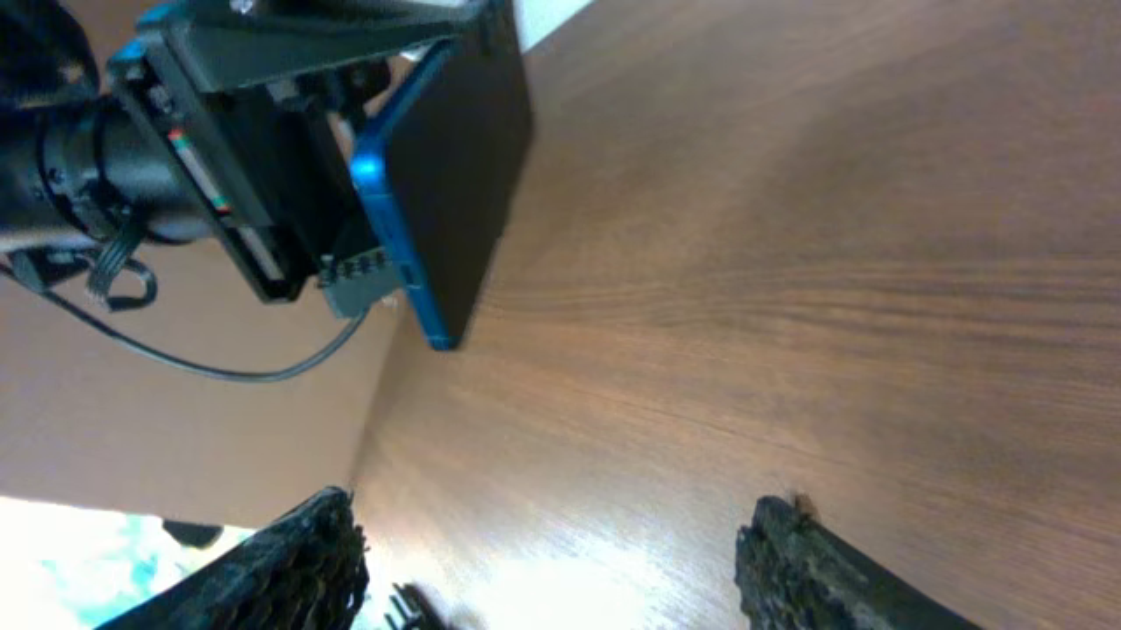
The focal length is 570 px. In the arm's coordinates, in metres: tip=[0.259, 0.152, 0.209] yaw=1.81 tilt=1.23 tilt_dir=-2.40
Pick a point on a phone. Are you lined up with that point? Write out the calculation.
Phone: at (442, 147)
Where the gripper would land, going straight down: (1045, 598)
Offset right in the picture ~ -0.036 m
Offset up in the picture ~ 0.111 m
Picture right, in the arm's axes = (cos(yaw), sin(yaw)) = (cos(1.81), sin(1.81)) = (-0.237, 0.972)
Picture up, in the arm's axes = (-sin(yaw), cos(yaw)) = (-0.972, -0.237)
Move = offset right * picture right + offset up * picture up = -0.036 * (-0.237, 0.972) + 0.111 * (-0.972, -0.237) = (-0.099, -0.061) m
Goal = tip + move = (0.259, 0.152) + (-0.099, -0.061) = (0.160, 0.091) m
Distance to move = sqrt((-0.099)**2 + (-0.061)**2) = 0.116 m
Lined up (within 0.02 m)? 0.116 >= 0.02, so no
